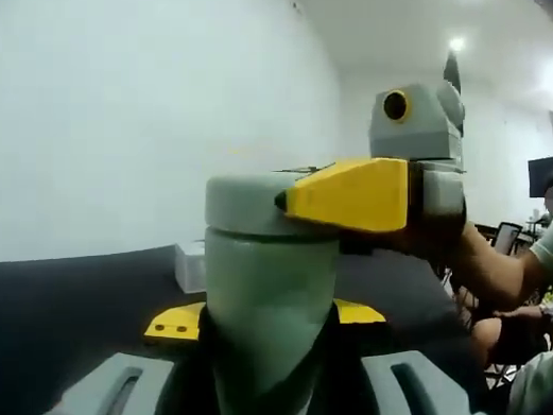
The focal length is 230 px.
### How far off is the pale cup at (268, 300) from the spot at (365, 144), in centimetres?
245.1 cm

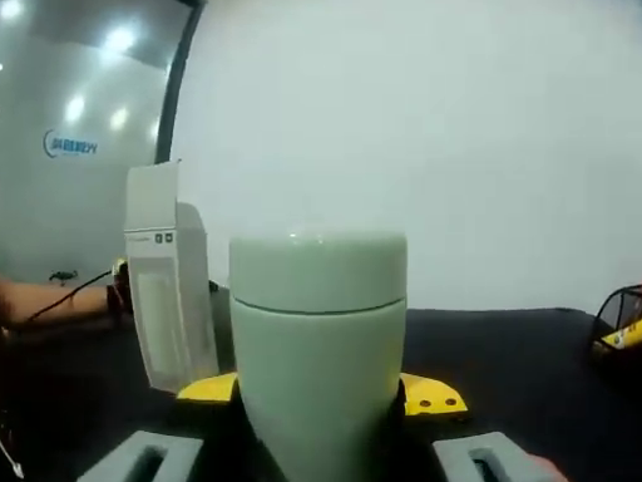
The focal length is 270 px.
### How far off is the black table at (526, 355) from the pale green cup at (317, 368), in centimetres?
36.3 cm

